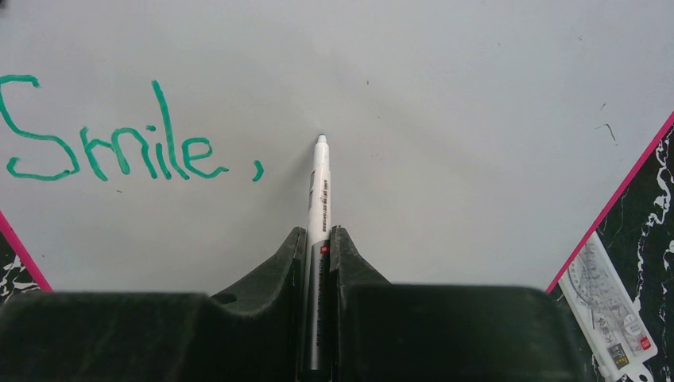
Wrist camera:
**Question:** Give the depth of the white marker seen at (319, 191) relative to the camera. Tell me briefly.
**Answer:** The white marker seen at (319, 191) sits about 0.157 m away.

**Question:** Give the depth of point (431, 184) relative to the camera. Tell me briefly.
**Answer:** Point (431, 184) sits about 0.224 m away.

**Question:** Give the depth of point (503, 37) relative to the camera. Tell me briefly.
**Answer:** Point (503, 37) sits about 0.170 m away.

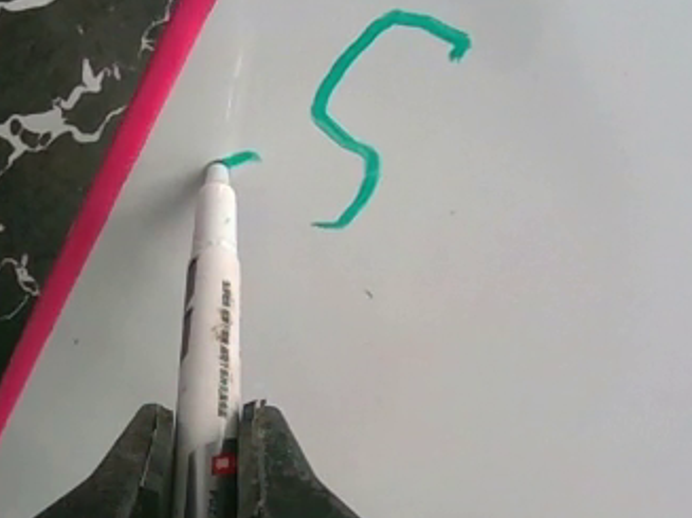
**Question:** Give the depth of the short teal stroke seen at (242, 157) relative to the camera. Tell me briefly.
**Answer:** The short teal stroke seen at (242, 157) sits about 0.192 m away.

**Question:** Give the depth of point (130, 324) relative to the camera. Tell me briefly.
**Answer:** Point (130, 324) sits about 0.222 m away.

**Question:** Give the depth of the white marker seen at (216, 311) relative to the camera. Tell me briefly.
**Answer:** The white marker seen at (216, 311) sits about 0.154 m away.

